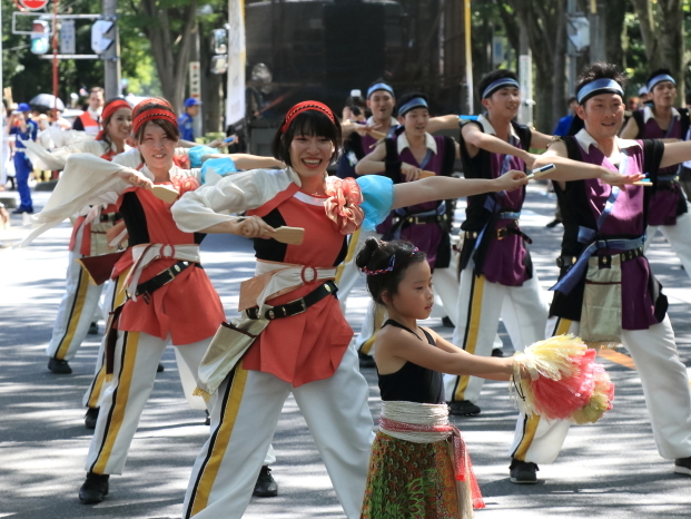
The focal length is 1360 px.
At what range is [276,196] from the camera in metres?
5.23

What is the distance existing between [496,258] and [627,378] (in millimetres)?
1750

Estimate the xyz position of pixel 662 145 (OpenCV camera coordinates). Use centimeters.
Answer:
(152, -55, 654)

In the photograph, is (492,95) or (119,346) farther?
(492,95)

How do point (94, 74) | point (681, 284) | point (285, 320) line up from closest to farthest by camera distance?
point (285, 320) < point (681, 284) < point (94, 74)

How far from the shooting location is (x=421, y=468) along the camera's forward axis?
4772 millimetres

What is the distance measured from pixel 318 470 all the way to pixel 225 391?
1.71m

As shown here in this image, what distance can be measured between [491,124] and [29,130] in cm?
2176

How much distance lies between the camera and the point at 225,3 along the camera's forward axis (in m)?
41.8

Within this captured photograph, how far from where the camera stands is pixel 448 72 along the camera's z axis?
20270 millimetres

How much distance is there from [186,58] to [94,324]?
105ft

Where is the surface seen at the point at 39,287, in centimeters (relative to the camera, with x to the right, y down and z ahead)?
(-331, 31, 1476)

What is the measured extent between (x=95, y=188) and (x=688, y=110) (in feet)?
22.2

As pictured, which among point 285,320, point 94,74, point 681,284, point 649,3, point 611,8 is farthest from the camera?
point 94,74

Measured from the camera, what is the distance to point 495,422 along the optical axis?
797 cm

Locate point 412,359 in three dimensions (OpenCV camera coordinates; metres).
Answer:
(0.23, 0.35, 4.77)

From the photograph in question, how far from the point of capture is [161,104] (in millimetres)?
6624

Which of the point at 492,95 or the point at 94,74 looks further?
the point at 94,74

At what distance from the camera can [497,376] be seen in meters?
4.77

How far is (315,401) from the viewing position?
529 centimetres

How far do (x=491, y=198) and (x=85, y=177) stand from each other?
2.93 metres

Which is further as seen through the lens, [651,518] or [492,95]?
[492,95]

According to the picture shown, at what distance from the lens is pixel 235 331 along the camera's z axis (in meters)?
5.34
